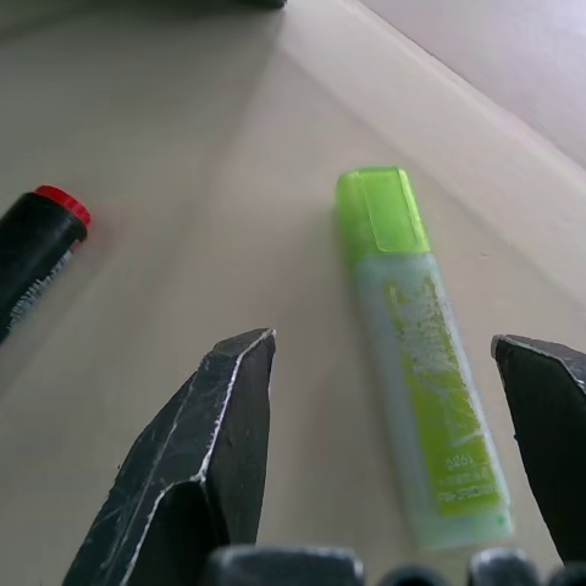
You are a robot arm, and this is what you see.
Quick question, how long is the highlighter seen at (421, 366) in cm? Roughly is fine. Don't use digits.
Answer: Ten centimetres
Does the highlighter seen at (421, 366) have a width larger than 1.2 centimetres? Answer yes or no.
Answer: Yes
Guess how far the highlighter seen at (421, 366) is from the lens. In cm, please. Roughly is fine. Don't use digits.
Answer: Twelve centimetres
